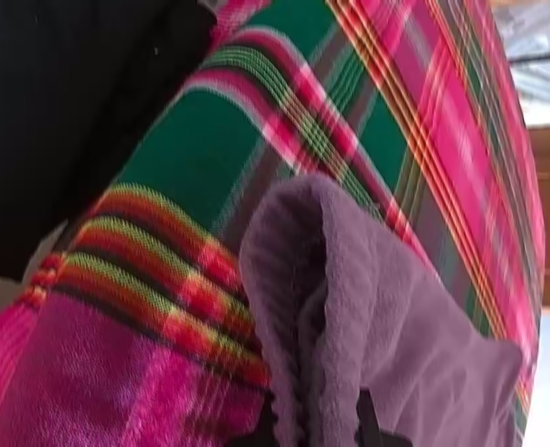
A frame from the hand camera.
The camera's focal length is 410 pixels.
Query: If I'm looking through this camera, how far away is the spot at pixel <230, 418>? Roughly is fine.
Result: The depth is 11 centimeters.
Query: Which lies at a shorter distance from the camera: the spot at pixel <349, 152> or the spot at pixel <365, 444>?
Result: Closer: the spot at pixel <365, 444>
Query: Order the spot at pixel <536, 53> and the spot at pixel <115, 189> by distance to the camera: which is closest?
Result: Closer: the spot at pixel <115, 189>
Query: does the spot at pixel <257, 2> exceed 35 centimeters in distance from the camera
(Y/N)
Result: N
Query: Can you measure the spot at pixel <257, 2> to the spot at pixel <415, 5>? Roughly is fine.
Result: Looks like 10 centimeters.
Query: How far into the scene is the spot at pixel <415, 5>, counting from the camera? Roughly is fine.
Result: 24 centimeters or so.
